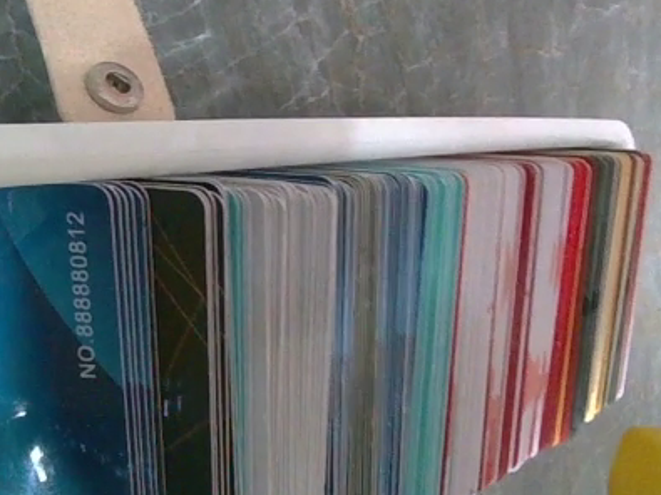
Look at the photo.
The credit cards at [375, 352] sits 4.0 cm from the gripper's fingertips.
